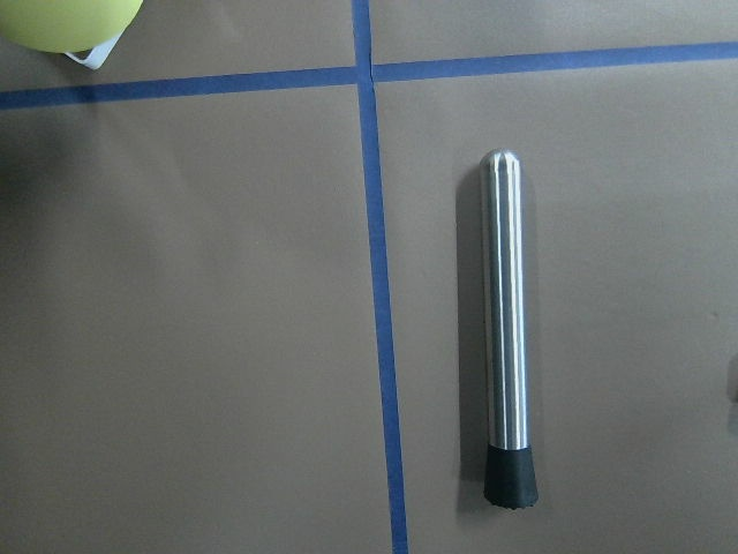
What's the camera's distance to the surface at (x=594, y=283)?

0.330 m

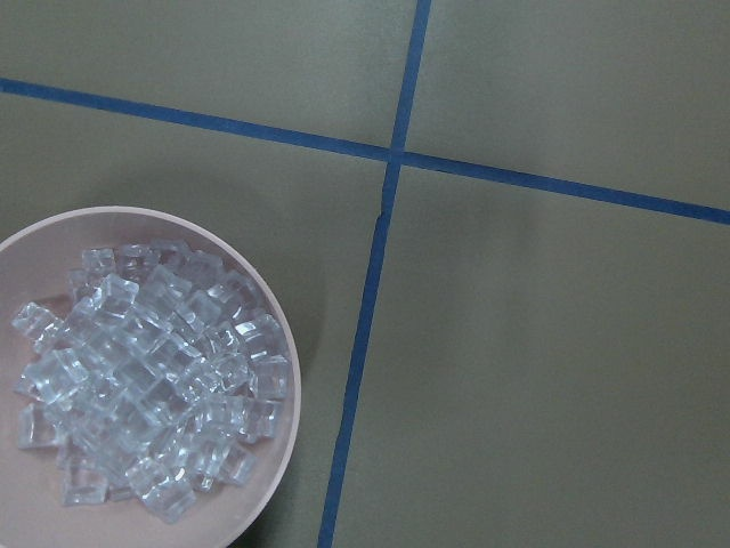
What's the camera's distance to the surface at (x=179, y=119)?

0.384 m

